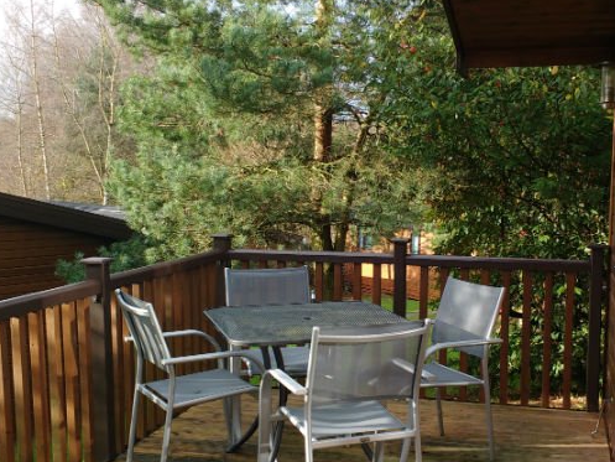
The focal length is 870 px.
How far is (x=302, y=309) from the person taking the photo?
4.63 metres

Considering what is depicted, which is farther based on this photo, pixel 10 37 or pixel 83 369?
pixel 10 37

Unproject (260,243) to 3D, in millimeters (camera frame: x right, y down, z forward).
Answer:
(-616, 165, 11498)

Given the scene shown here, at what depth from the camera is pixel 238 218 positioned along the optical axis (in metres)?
11.1

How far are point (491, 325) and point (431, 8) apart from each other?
7129 mm

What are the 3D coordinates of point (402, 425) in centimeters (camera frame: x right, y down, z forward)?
(39, 80, 355)

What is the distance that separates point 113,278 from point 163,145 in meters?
7.79

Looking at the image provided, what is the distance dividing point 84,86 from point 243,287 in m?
17.8

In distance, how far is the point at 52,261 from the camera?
34.8 ft

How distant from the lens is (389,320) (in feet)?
14.5

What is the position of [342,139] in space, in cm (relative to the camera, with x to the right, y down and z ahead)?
(47, -124, 1185)

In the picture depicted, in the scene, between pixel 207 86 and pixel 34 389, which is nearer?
pixel 34 389

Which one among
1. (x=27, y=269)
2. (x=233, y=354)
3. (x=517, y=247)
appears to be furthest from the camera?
(x=27, y=269)

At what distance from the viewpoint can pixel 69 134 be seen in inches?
895

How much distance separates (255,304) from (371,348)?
1738 millimetres

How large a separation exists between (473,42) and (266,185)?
5.75m

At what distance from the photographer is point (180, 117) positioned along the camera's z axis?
1196cm

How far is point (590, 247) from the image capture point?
197 inches

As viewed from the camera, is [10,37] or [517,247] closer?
[517,247]

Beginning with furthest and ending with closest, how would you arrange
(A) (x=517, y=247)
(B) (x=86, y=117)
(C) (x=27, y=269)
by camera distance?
(B) (x=86, y=117), (C) (x=27, y=269), (A) (x=517, y=247)

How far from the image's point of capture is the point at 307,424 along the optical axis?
3.42m

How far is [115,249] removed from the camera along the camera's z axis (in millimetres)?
11150

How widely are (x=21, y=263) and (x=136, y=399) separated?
6565 mm
